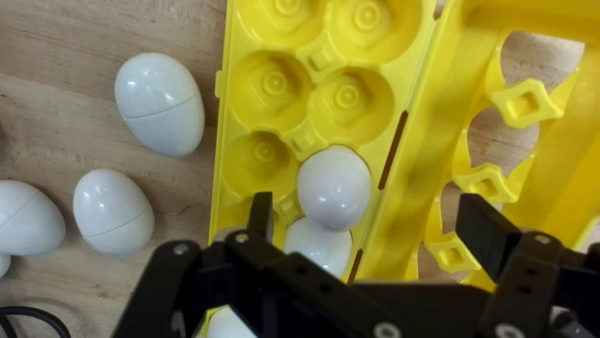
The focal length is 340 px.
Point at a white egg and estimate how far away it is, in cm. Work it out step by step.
Pixel: (32, 221)
Edges: (32, 186), (32, 254)
Size in pixels = 254 - 186 = 68 px
Real size: about 4.8 cm
Distance from the camera = focal length * real size / size in pixels = 340 * 4.8 / 68 = 24.0 cm
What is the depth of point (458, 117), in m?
0.215
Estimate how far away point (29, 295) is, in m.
0.308
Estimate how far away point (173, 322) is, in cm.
8.0
